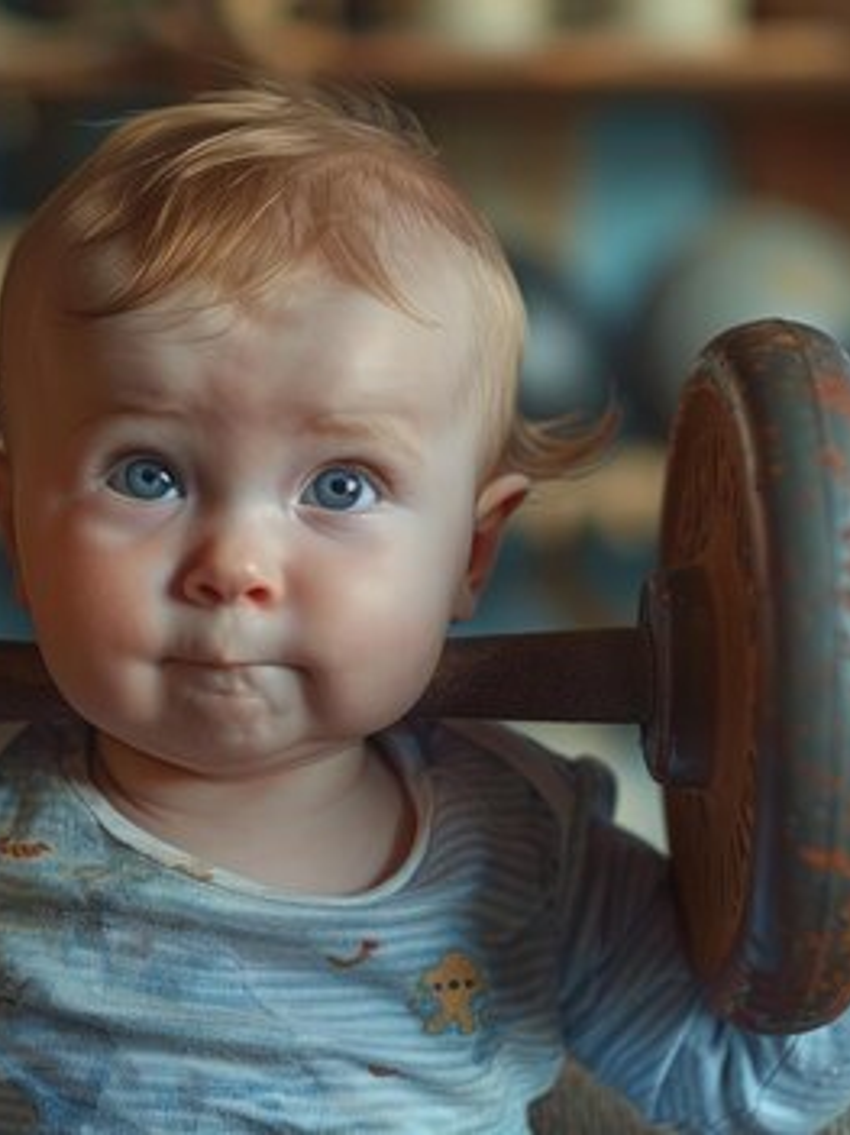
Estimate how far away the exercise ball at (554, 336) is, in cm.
220.3
